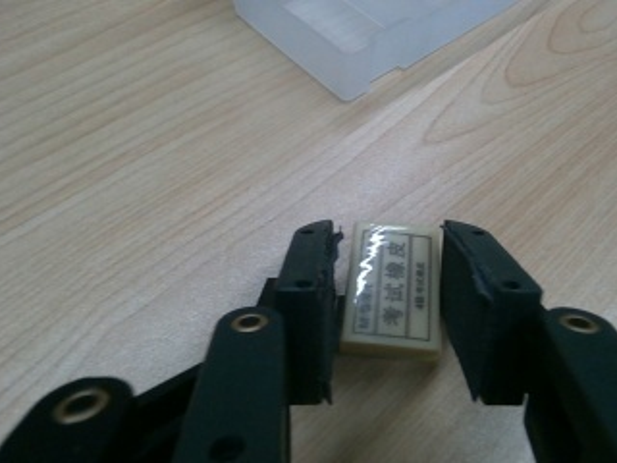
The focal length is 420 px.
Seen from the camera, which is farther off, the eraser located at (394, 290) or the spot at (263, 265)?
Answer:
spot at (263, 265)
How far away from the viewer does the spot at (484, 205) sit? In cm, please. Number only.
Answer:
12.4
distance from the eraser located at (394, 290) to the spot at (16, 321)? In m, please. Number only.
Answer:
0.096
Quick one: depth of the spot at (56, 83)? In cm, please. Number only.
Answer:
15.6
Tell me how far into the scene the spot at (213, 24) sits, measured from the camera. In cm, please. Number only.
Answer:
17.1
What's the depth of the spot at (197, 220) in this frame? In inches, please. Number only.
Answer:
4.9
